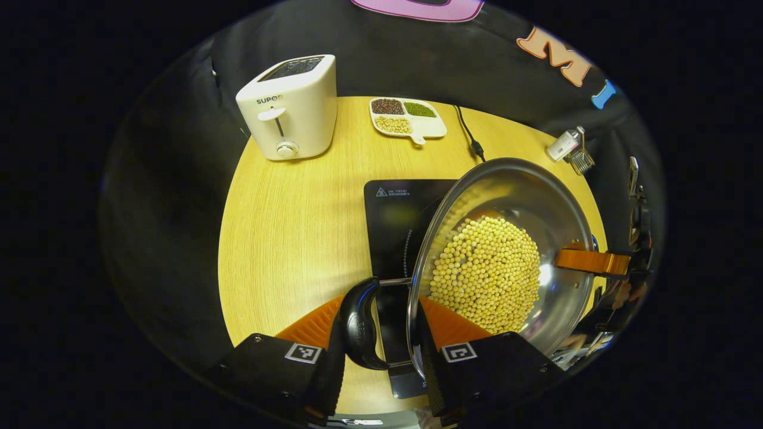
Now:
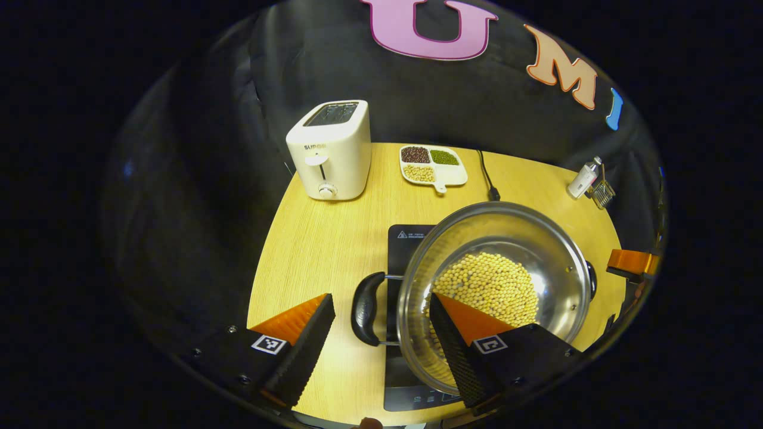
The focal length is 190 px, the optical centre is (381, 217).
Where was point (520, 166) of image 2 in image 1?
[499, 124]
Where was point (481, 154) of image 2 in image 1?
[459, 109]
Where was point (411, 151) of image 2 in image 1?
[383, 103]
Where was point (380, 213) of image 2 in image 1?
[350, 168]
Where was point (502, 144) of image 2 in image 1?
[481, 102]
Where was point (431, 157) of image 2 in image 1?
[406, 109]
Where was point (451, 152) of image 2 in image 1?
[427, 105]
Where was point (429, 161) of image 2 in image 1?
[403, 112]
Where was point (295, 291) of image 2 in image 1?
[264, 273]
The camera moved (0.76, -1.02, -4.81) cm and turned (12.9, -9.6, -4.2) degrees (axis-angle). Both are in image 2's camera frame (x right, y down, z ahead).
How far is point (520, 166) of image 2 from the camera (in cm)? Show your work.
Match in image 1: (499, 124)
Lens distortion: too large to triangulate
Depth by eye ≈ 47.0 cm
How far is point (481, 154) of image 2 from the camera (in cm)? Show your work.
Match in image 1: (459, 109)
Lens distortion: too large to triangulate
Depth by eye ≈ 47.7 cm
